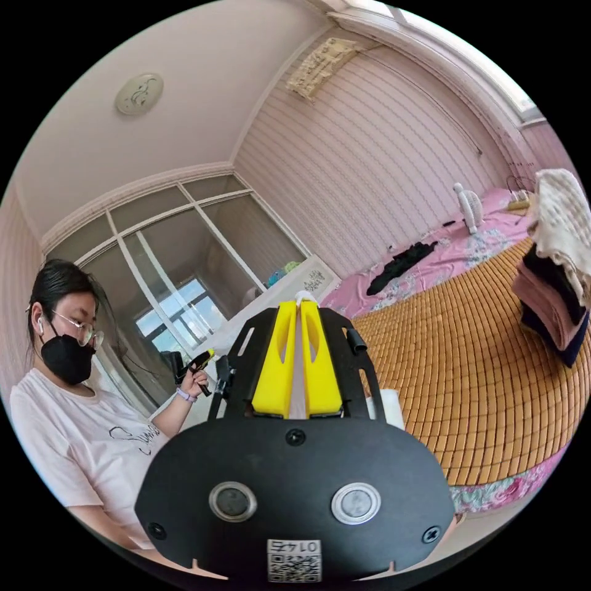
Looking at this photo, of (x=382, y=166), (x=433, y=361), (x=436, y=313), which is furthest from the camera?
(x=382, y=166)

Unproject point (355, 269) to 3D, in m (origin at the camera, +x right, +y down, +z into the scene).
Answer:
(0.823, -0.445, 2.307)

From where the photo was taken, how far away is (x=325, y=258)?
2.473m

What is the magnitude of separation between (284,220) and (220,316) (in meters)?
1.709

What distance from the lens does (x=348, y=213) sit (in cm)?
194.2

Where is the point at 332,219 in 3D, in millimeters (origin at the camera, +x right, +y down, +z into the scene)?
(473, -1067, 2087)

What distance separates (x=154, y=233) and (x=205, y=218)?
67.3 cm

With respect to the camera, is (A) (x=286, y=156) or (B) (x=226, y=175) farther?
(B) (x=226, y=175)

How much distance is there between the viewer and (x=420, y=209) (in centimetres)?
143.7

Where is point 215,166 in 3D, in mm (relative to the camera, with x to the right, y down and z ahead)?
(-1269, -2094, 2031)

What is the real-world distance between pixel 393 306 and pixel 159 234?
2.382 meters

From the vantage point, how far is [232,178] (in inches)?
90.92

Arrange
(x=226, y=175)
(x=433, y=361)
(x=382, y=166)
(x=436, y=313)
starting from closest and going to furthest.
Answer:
(x=433, y=361) < (x=436, y=313) < (x=382, y=166) < (x=226, y=175)

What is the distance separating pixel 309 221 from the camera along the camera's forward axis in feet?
7.498

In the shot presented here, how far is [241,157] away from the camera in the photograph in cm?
212.3

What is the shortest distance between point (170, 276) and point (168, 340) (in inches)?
25.58

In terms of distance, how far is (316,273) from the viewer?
2348 mm

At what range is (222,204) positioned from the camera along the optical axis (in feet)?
6.946

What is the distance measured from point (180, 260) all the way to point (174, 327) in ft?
2.495

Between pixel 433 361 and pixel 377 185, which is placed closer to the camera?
pixel 433 361

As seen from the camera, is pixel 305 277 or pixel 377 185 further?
pixel 305 277

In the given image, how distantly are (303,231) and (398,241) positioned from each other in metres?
1.310

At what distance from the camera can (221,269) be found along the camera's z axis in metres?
1.887
